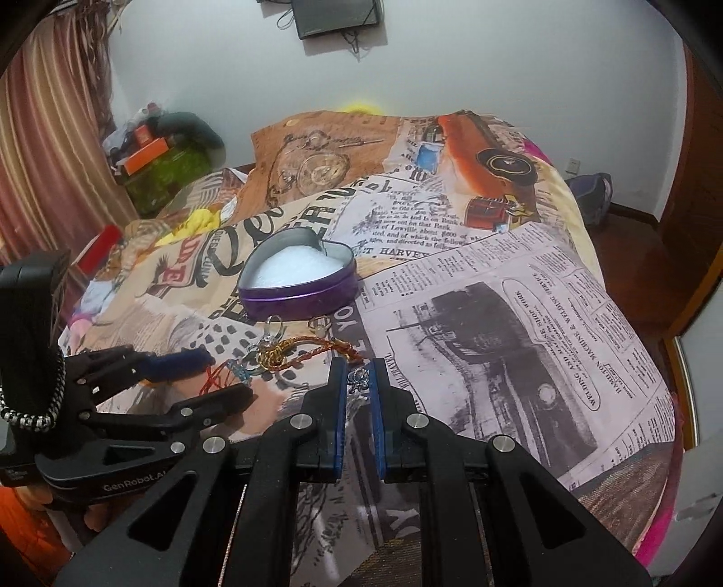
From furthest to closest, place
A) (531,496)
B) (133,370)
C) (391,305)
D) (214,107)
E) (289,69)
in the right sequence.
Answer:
1. (214,107)
2. (289,69)
3. (391,305)
4. (133,370)
5. (531,496)

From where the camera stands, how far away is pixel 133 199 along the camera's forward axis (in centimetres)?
131.7

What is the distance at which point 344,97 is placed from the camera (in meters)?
1.164

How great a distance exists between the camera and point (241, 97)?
1200 millimetres

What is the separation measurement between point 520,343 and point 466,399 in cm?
6.9

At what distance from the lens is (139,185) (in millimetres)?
1224

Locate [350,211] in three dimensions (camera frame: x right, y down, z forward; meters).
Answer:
(-0.002, -0.108, 0.334)

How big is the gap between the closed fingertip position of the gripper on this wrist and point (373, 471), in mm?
48

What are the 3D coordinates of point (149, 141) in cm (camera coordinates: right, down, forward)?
(-112.1, -87.1, 105.0)

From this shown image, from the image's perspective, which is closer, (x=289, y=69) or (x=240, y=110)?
(x=289, y=69)

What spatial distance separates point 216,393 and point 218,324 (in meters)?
0.100

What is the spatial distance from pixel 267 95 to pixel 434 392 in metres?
1.653

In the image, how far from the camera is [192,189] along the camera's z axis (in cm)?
101.4

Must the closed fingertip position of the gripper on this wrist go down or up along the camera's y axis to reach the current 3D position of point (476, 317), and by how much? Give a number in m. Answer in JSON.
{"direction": "up", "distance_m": 0.022}

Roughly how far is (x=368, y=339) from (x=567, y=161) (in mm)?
1689

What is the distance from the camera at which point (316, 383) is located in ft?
0.566

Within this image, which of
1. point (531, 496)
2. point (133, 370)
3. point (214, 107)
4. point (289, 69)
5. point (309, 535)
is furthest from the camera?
point (214, 107)

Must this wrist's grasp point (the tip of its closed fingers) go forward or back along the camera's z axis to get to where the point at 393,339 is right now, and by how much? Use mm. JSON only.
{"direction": "forward", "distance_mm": 66}

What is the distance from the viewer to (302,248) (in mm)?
268

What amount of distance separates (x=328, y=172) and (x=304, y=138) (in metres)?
0.129

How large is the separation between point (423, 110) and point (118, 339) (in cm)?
148.6

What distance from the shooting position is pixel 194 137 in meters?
1.283

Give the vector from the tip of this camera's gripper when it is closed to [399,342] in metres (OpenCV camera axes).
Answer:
(0.032, -0.006, 0.064)

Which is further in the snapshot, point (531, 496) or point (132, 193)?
point (132, 193)

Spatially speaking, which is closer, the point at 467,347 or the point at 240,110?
the point at 467,347

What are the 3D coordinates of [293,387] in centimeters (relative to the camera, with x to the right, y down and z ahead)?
(-3.7, 5.7, 16.9)

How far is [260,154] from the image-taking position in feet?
2.141
